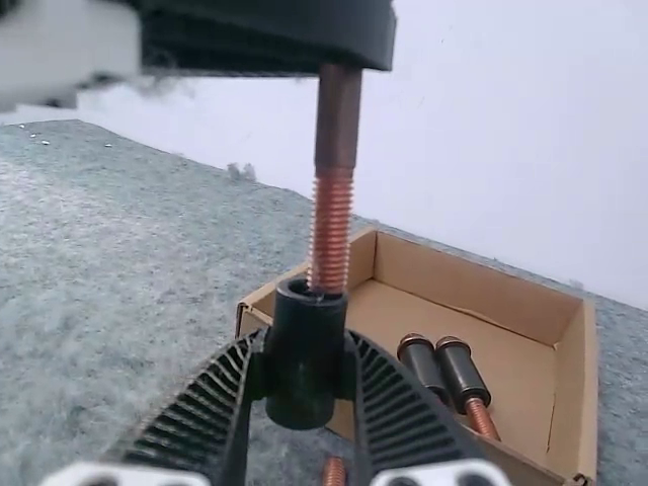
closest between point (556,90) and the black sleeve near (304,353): the black sleeve near (304,353)
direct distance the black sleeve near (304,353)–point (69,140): 71.8 centimetres
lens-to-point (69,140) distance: 68.7 centimetres
